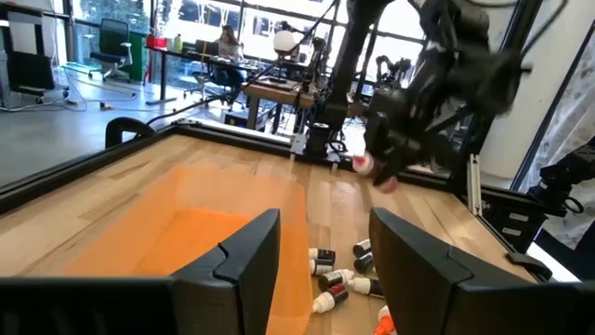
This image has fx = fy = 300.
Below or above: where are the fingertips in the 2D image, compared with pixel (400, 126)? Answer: below
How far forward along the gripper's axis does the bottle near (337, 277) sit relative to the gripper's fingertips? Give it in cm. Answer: 18.6 centimeters
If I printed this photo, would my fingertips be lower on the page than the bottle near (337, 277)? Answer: no
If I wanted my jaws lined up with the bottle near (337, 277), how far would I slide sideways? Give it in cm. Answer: right 3.3 centimeters
